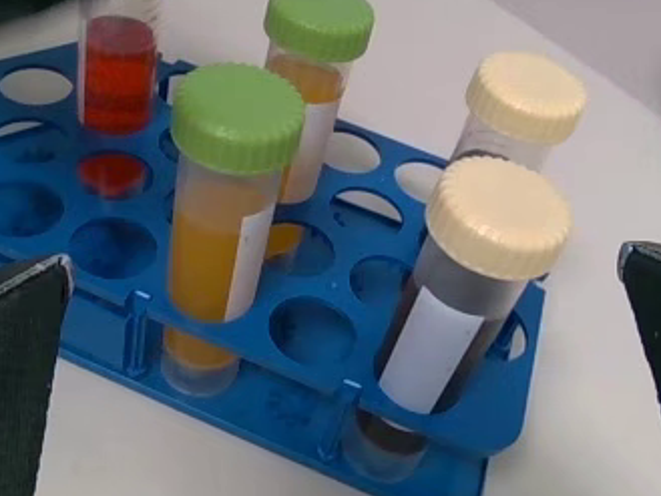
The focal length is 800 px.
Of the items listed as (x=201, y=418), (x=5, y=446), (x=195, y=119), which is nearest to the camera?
(x=5, y=446)

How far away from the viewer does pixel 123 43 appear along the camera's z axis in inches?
10.25

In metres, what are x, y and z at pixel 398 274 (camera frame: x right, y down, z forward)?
(0.023, 0.009, 0.276)

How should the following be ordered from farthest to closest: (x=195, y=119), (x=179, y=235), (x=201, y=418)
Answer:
(x=201, y=418) → (x=179, y=235) → (x=195, y=119)

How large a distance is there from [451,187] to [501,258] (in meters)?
0.021

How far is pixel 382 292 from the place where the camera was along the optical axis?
269mm

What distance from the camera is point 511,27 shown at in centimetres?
52.5

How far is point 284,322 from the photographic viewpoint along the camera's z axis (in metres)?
0.249

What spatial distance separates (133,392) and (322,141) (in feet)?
0.346

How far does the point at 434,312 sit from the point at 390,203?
0.328ft

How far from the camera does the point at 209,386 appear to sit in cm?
25.7

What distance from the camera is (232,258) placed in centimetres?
21.7

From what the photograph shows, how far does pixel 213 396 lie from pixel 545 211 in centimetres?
12.9

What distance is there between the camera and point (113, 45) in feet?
0.855

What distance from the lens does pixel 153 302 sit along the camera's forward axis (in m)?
0.234

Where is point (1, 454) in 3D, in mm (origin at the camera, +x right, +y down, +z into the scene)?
(-33, 21, 77)

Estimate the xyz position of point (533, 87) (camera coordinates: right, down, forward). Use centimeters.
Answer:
(6.0, -4.7, 23.6)

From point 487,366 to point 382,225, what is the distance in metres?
0.075

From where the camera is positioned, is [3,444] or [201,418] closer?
[3,444]

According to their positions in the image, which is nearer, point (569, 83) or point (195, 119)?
point (195, 119)

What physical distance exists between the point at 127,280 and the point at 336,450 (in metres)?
0.086

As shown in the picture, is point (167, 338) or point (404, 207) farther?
point (404, 207)

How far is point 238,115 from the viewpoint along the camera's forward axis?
0.189 m
